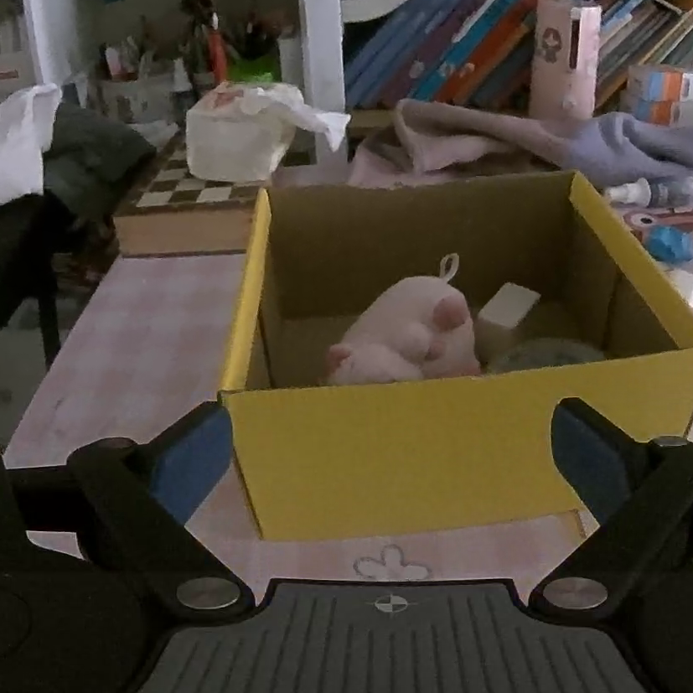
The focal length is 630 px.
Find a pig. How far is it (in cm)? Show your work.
Location: (405, 328)
Edges: (344, 334), (472, 323)
Size in the image = sqrt((472 - 344)^2 + (334 - 323)^2) = 128 px
Actual size: about 8.2 cm
Distance = focal length * actual size / size in the image = 630 * 8.2 / 128 = 40.4 cm
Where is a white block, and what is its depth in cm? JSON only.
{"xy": [509, 312], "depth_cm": 43.1}
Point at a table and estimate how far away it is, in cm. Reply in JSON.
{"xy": [114, 343], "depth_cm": 46.8}
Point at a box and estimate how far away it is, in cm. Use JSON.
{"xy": [457, 452], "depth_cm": 28.8}
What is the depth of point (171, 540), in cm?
6.9
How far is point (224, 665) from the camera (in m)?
0.05
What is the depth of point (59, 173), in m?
0.64
